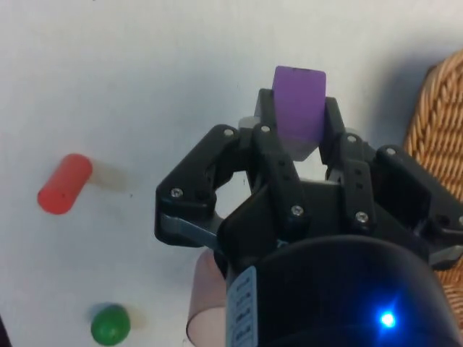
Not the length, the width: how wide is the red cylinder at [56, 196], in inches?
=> 1.0in
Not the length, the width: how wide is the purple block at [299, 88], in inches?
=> 1.0in
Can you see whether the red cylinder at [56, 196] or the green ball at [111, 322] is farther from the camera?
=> the green ball
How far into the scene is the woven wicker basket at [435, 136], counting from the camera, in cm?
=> 38.9cm
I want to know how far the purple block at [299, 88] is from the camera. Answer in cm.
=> 22.0cm
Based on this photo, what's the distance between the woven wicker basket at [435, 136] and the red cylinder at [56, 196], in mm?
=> 327mm
